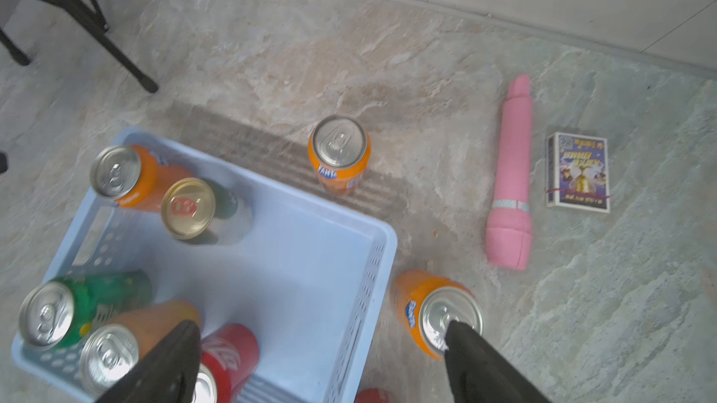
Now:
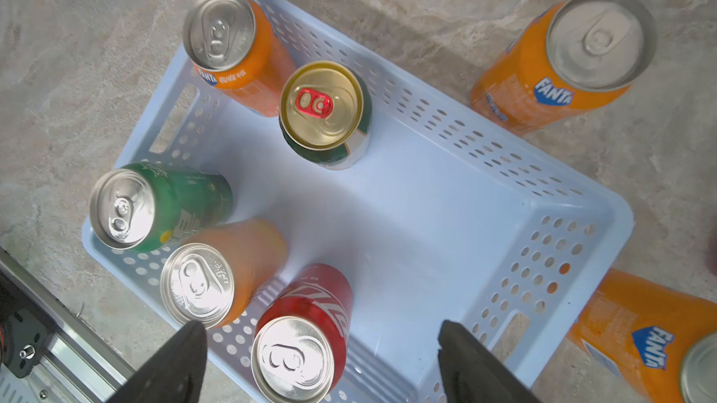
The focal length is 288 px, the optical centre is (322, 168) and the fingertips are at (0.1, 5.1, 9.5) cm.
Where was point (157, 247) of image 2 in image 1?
[77, 341]
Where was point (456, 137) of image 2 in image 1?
[302, 205]
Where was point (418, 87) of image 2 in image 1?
[261, 180]
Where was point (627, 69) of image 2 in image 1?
[359, 151]
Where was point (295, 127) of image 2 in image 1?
[174, 225]
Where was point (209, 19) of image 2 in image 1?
[109, 165]
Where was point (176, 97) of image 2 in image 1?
[92, 218]
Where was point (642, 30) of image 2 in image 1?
[359, 131]
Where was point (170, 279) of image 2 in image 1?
[87, 361]
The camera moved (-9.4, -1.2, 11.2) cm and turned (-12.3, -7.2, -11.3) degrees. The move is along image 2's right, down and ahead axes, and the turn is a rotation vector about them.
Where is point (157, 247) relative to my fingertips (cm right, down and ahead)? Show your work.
Same point in image 1: (77, 341)
Lens distortion: small, but non-square pixels can throw off triangulation
Depth: about 22.0 cm
Right of the camera: about -12.6 cm
Down from the camera: about 5.6 cm
Offset = (right, down, depth) - fingertips = (-12.6, 5.6, 22.0) - (0.1, 5.1, 9.5) = (-12.7, 0.5, 12.5) cm
Between the fingers? no
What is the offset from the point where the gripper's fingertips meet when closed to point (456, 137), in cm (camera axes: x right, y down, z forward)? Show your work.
Same point in image 1: (302, 205)
Lens distortion: small
With the camera's turn undone = (302, 205) rotated by (12.3, 7.2, 11.3) degrees = (337, 142)
Shift in x = 337 - 456 = -119 px
Pixels from centre = 337 - 322 = 15 px
Depth = (focal length * move right - pixels from centre * move ahead) / shift = (288 * (-9.4) - 15 * 11.2) / (-119) = (-2707.2 - 168) / (-119) = -2875.2 / (-119) = 24.2 cm
Right of the camera = (x - centre x) * depth / focal length = (456 - 322) * 24.2 / 288 = 11.3 cm
Down from the camera = (y - centre y) * depth / focal length = (137 - 168) * 24.2 / 288 = -2.6 cm
Offset = (right, down, depth) - fingertips = (11.3, -2.6, 24.2) - (0.1, 5.1, 9.5) = (11.2, -7.7, 14.7) cm
Between the fingers? no
